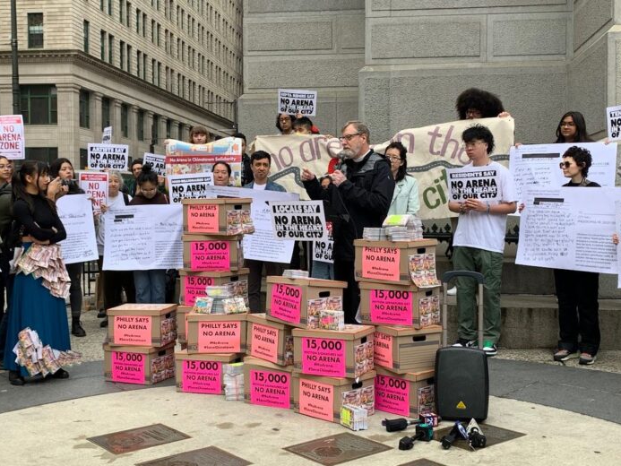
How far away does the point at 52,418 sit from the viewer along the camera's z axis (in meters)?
5.38

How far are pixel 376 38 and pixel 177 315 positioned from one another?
6527mm

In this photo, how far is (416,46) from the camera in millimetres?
11296

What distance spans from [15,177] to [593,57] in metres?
7.16

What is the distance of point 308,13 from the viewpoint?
13086mm

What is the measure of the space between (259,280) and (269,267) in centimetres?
18

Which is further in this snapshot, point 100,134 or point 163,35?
point 163,35

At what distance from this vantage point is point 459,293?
7.14 metres

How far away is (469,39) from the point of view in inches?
441

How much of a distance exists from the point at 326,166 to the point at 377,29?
117 inches

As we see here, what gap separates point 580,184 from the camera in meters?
6.94

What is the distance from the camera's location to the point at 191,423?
206 inches

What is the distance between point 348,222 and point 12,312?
3.12 meters

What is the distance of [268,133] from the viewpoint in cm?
1323

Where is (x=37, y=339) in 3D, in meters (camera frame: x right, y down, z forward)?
(-2.42, 0.94, 6.51)

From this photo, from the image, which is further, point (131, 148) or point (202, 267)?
point (131, 148)

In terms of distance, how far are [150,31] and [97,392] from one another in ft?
213

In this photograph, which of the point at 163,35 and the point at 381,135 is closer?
the point at 381,135

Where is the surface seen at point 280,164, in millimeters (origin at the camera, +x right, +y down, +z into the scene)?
(-391, -906, 9711)

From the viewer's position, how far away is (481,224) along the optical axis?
22.9 ft

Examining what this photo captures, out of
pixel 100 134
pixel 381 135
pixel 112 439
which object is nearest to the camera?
pixel 112 439

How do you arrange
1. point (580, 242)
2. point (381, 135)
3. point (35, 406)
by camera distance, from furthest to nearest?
point (381, 135)
point (580, 242)
point (35, 406)

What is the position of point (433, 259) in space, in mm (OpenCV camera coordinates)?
(935, 201, 5597)
